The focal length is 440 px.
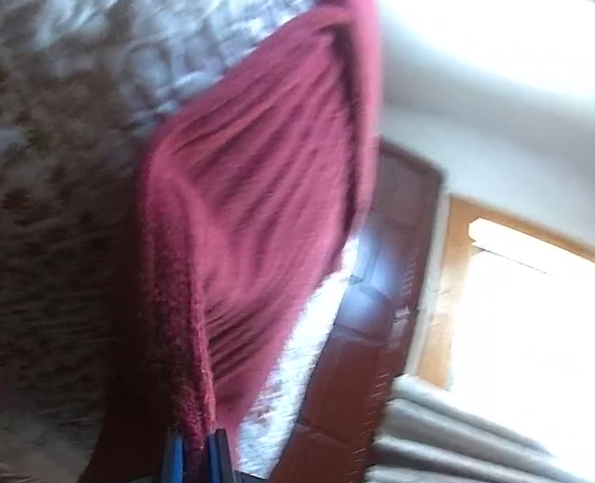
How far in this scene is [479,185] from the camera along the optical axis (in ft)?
6.762

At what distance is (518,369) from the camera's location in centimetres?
163.6

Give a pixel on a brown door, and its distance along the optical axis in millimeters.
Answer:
(380,288), 1585 millimeters

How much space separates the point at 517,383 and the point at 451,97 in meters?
1.493

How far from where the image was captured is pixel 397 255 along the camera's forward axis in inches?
66.46

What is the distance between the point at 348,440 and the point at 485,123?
1919mm

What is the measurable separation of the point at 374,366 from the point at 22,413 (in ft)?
4.027

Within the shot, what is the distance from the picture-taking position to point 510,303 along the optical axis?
182.9 centimetres

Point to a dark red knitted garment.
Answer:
(252,189)

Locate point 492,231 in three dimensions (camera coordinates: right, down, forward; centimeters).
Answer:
(92.5, -8.4, 193.2)

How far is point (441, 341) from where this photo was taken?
1.584 metres

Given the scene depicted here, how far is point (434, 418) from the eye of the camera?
1.254 metres

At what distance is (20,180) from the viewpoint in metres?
0.162

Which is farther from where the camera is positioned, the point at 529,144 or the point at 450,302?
the point at 529,144

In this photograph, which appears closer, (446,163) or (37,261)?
(37,261)

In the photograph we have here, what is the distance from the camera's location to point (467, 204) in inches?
77.83

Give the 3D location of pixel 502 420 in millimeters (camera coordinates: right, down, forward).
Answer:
(710, 534, 1254)

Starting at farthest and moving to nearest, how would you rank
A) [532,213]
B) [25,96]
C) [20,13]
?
[532,213]
[25,96]
[20,13]

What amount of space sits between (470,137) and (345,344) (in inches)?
59.46
